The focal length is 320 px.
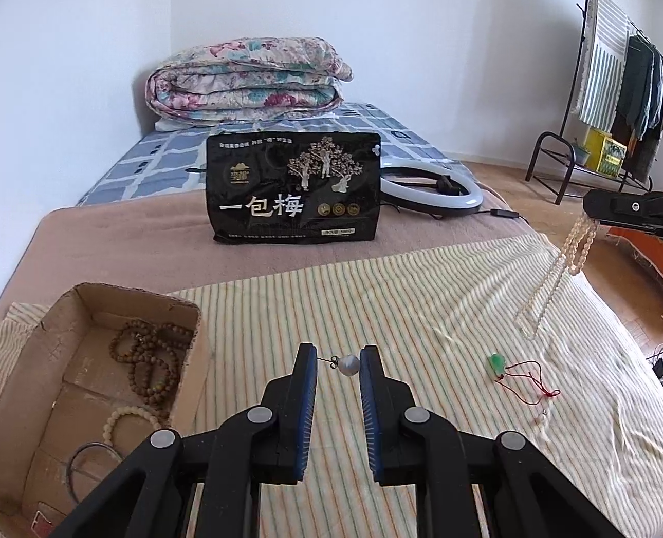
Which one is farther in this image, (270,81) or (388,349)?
(270,81)

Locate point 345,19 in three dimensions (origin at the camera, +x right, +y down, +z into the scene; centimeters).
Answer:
(6.5, -125.0, 122.2)

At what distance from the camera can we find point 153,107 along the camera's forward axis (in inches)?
34.71

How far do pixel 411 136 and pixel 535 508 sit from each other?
45.66 inches

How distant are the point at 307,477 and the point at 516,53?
2.266 meters

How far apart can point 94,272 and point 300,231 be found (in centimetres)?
31.0

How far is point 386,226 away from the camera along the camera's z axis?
49.8 centimetres

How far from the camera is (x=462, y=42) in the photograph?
135.2cm

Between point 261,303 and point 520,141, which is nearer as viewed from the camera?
point 261,303

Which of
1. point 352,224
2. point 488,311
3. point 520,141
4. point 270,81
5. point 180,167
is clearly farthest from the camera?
point 520,141

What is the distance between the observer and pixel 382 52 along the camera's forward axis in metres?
1.366

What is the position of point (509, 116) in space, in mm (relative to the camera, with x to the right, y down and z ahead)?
(1176, -1024, 1689)

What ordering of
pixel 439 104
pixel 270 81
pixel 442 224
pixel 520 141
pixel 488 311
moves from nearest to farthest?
pixel 488 311 → pixel 442 224 → pixel 270 81 → pixel 439 104 → pixel 520 141

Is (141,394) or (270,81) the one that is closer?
(141,394)

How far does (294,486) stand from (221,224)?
0.339m

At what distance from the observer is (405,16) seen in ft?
4.054

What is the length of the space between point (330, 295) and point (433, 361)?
5.39 inches

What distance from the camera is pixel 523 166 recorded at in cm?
194.4

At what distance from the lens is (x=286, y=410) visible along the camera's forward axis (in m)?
0.075

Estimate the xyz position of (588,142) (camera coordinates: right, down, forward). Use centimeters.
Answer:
(173.9, -87.1, 148.5)

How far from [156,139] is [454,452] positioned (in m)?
1.170

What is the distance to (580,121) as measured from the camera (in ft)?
4.745

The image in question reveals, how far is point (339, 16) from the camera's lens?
1.205 m
